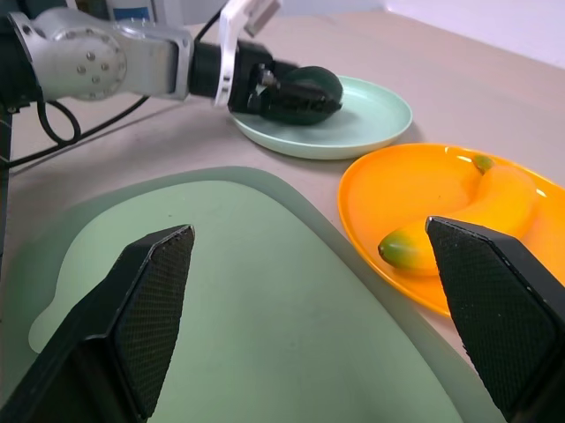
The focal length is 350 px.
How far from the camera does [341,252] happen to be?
9.82 inches

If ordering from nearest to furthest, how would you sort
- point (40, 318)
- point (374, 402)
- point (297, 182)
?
point (374, 402) < point (40, 318) < point (297, 182)

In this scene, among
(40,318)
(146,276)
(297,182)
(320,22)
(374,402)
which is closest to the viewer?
(146,276)

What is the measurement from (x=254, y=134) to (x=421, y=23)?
680mm

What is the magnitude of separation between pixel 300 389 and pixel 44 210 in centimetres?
23.9

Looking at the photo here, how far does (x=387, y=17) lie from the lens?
827mm

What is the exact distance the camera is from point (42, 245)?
9.59 inches

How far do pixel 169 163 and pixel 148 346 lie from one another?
0.907 feet

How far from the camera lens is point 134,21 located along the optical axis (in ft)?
0.938

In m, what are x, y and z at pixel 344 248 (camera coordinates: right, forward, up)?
(0.048, 0.252, -0.028)

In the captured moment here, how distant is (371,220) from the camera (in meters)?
0.275

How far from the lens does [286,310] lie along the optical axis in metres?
0.214

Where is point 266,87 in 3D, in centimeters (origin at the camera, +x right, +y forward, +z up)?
(-1.1, 32.0, 11.4)

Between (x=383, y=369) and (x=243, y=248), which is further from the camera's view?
(x=243, y=248)

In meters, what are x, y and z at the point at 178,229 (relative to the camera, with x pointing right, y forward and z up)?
(-0.026, 0.092, -0.005)

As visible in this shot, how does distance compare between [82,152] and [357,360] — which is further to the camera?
[82,152]

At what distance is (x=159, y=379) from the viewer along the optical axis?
74mm

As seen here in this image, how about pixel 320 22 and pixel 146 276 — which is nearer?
pixel 146 276

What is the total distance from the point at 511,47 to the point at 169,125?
0.660 m

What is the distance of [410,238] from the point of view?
218 millimetres

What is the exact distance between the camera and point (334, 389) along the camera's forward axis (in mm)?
180

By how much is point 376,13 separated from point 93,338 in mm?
978

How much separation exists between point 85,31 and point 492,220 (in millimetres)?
314
